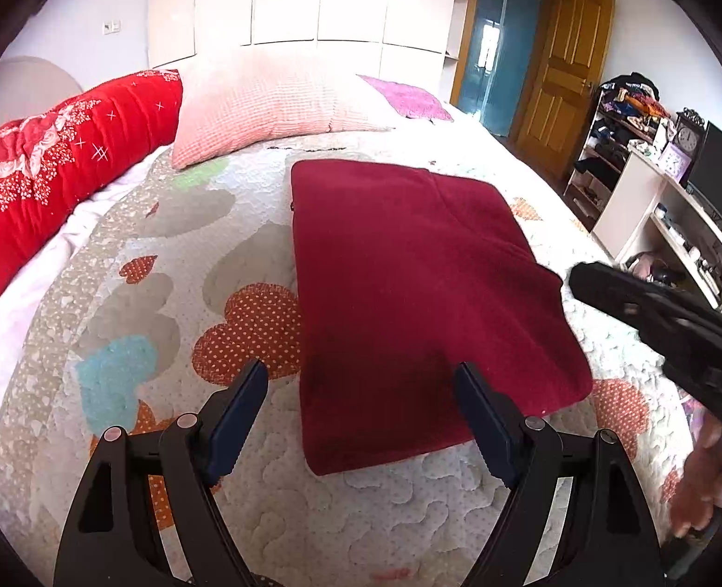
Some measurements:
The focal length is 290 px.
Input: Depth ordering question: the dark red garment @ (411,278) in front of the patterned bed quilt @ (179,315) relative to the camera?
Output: Yep
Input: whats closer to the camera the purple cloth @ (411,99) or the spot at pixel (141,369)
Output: That would be the spot at pixel (141,369).
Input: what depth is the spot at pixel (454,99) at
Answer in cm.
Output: 206 cm.
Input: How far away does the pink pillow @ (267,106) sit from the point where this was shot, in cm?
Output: 36 cm, roughly.
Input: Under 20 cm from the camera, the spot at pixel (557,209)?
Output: Nope
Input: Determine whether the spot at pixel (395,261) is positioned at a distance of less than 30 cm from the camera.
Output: Yep
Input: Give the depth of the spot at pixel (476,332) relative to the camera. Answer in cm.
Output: Roughly 15 cm from the viewpoint.
